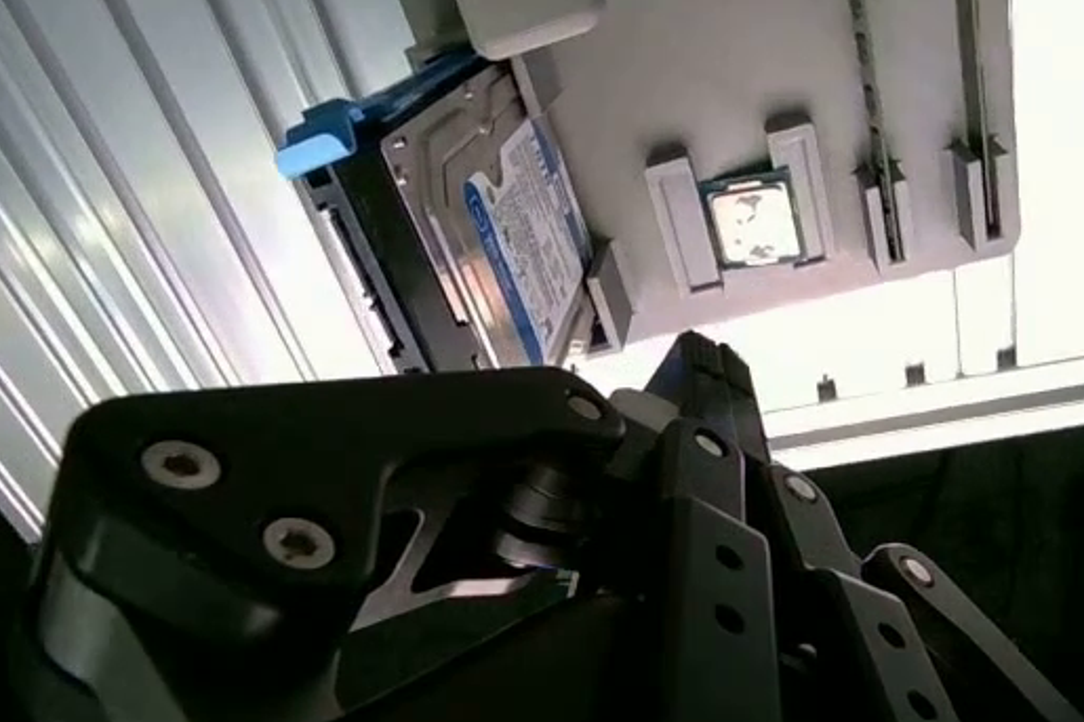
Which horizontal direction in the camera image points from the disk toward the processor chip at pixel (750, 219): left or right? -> right
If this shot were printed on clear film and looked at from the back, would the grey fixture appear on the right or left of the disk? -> left
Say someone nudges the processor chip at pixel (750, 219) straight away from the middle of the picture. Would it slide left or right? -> right
